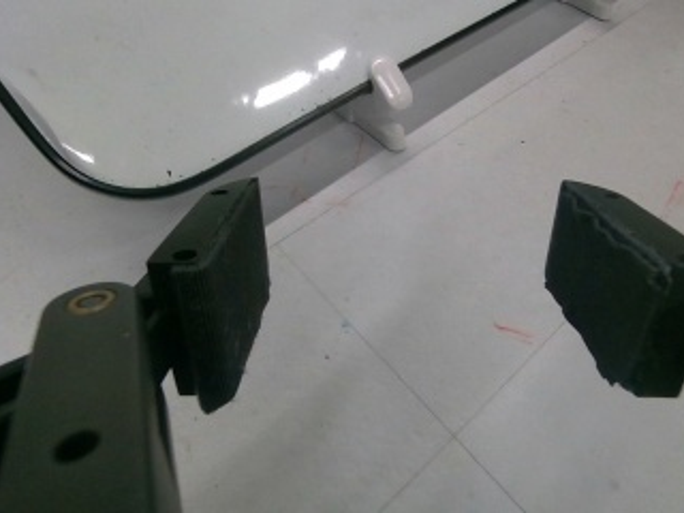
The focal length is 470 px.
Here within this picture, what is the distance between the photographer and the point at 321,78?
0.172 meters

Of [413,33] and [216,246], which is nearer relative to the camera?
[216,246]

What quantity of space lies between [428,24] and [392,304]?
12.0cm

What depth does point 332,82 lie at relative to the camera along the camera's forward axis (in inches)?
6.86

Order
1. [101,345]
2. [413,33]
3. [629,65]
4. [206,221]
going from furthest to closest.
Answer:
[629,65]
[413,33]
[206,221]
[101,345]

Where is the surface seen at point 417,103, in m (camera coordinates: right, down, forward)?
(0.037, -0.074, 0.222)

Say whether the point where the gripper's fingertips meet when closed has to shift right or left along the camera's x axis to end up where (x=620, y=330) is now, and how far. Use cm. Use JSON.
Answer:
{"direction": "right", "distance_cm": 3.6}

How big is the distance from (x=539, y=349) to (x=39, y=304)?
6.76 inches

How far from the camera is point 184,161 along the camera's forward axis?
15.4 cm

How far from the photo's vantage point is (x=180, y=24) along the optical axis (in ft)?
0.503

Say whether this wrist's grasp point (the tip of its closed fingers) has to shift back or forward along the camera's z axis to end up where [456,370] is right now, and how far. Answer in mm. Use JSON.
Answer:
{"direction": "forward", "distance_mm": 42}

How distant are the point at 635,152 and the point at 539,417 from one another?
13.8 centimetres

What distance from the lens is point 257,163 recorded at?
20.2 cm

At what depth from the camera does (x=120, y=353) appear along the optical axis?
6.9 cm

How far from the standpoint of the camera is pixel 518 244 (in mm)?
176

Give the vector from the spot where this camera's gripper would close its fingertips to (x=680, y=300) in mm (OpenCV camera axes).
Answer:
(40, 12, -38)

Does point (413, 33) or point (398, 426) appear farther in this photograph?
point (413, 33)

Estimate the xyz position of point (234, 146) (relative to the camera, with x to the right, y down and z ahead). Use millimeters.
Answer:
(-36, -37, 160)

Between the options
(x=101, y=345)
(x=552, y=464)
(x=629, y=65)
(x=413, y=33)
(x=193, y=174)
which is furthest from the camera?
(x=629, y=65)

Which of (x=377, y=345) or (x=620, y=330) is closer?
(x=620, y=330)

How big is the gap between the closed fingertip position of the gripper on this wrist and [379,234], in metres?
0.074

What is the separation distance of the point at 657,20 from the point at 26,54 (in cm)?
31.4

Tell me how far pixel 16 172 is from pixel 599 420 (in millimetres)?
239

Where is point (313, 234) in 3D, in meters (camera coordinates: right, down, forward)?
(-0.011, -0.009, 0.181)

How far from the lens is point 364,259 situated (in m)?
0.174

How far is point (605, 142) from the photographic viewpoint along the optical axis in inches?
8.11

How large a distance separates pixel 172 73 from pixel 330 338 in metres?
0.099
